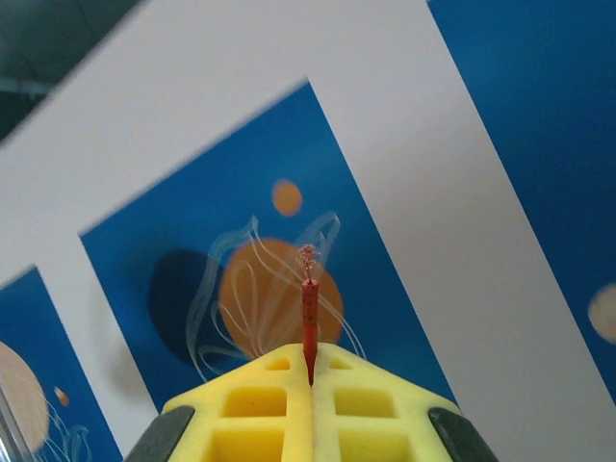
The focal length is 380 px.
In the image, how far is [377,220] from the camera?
1.220ft

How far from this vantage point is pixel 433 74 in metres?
0.330

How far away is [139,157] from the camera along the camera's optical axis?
0.484 metres

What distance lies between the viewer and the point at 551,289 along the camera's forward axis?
1.053 ft

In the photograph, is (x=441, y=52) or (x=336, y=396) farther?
(x=441, y=52)

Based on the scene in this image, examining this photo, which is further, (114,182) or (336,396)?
(114,182)

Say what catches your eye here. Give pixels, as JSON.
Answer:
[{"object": "raised red strand", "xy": [311, 371]}]

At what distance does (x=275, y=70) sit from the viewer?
0.389 m

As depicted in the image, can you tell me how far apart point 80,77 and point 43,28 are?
8.362ft

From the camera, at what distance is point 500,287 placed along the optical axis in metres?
0.337

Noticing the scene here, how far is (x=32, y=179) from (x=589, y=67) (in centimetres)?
70.3

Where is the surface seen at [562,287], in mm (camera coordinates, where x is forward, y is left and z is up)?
(318, -217, -48)

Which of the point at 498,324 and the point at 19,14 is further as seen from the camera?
the point at 19,14

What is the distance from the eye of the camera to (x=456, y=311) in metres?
0.356

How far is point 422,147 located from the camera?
34.4cm

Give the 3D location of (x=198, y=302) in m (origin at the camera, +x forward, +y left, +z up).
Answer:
(0.484, 0.138, -0.092)

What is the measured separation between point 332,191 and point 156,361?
36.2 centimetres

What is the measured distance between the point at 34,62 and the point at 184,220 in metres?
2.750
